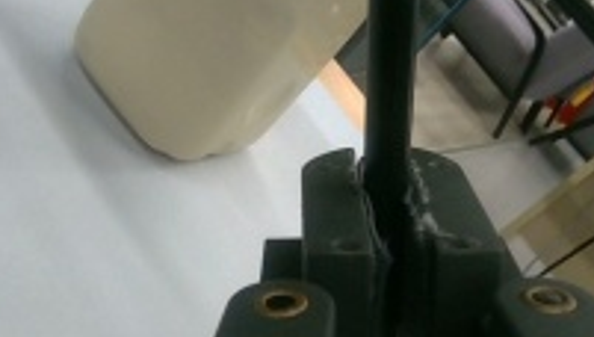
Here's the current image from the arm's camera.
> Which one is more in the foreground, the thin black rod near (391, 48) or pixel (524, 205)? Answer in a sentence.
The thin black rod near (391, 48) is nearer.
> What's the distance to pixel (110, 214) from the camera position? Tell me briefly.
Looks like 0.8 ft.
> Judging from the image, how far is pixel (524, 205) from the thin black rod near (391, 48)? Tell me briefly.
Close to 9.8 ft.
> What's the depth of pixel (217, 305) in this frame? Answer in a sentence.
I'd say 0.8 ft.
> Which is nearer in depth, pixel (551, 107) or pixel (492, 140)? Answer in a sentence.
Pixel (492, 140) is closer.
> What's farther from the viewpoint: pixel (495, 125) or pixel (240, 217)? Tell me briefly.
Pixel (495, 125), by depth.
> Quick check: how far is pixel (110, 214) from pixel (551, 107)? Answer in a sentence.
The distance is about 13.0 ft.
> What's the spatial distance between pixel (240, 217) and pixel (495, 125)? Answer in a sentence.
The distance is about 11.0 ft.
